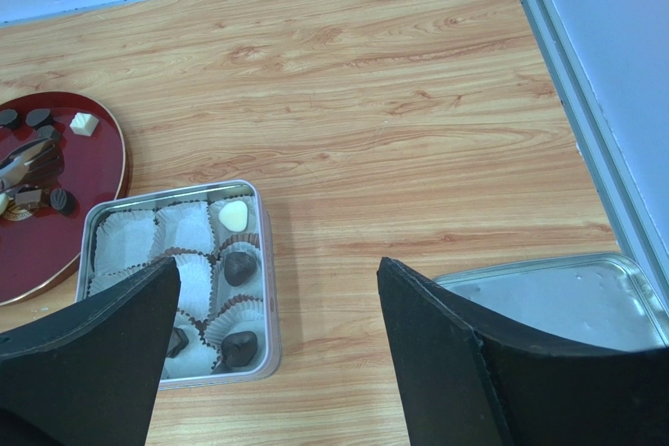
Left of the end effector or right of it, where's the chocolate at (238, 261)? Left.
If you want to line up with the red plate at (23, 261), is it a left or a right move? Left.
Relative to the gripper, how far over to the left or right is the grey tin at (582, 296)? 26.9cm right.
What is the projected distance from the fingertips to the red plate at (23, 261) along the approach direction? ~17.7cm.
